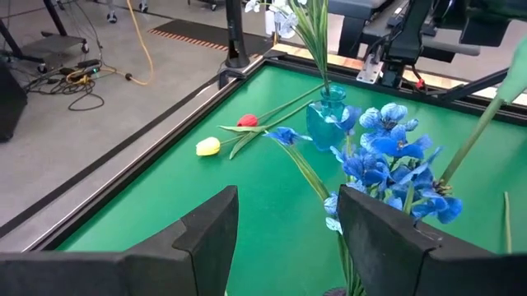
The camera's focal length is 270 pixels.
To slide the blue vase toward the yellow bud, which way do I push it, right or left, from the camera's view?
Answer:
left
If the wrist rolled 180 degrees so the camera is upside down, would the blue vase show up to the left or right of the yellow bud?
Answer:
left
